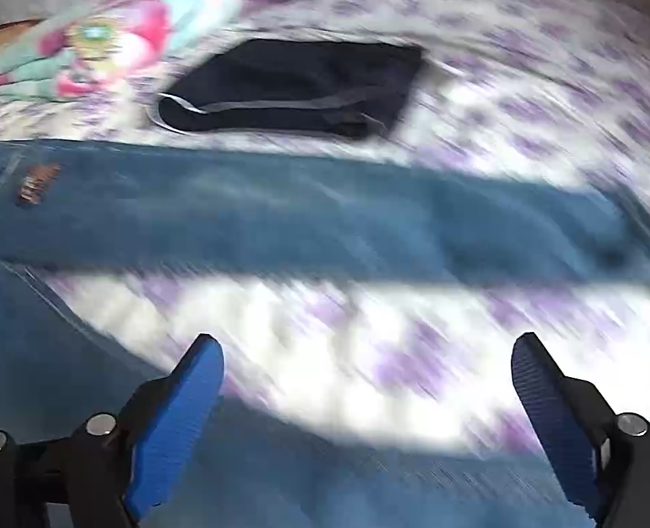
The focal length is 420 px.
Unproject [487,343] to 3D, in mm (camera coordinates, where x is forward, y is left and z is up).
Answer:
(207, -84, -43)

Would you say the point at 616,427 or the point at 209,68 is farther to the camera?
the point at 209,68

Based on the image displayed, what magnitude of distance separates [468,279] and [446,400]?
0.083 metres

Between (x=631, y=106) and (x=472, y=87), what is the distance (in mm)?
222

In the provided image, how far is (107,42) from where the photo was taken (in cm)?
48.5

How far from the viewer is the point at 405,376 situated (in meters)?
0.198

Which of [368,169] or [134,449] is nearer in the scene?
[134,449]

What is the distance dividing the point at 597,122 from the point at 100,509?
1.733ft

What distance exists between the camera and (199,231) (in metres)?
0.269

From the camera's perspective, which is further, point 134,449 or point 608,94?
point 608,94

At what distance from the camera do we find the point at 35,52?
1.620 ft

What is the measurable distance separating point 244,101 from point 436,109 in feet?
0.660

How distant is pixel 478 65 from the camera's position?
47.8cm

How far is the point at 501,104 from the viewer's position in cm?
42.2

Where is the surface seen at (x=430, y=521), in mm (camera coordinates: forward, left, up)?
(134, -37, -98)

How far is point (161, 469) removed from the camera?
7.6 centimetres

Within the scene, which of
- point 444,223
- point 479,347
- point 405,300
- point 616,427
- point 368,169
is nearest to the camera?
point 616,427

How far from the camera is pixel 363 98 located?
368 mm

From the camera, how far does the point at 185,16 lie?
24.04 inches

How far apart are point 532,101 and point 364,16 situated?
1.041 ft

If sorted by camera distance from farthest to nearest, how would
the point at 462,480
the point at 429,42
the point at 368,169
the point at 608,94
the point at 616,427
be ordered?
1. the point at 429,42
2. the point at 608,94
3. the point at 368,169
4. the point at 462,480
5. the point at 616,427

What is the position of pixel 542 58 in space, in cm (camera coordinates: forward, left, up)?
(47.2, -29.7, 28.2)

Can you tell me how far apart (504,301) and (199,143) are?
31.3cm
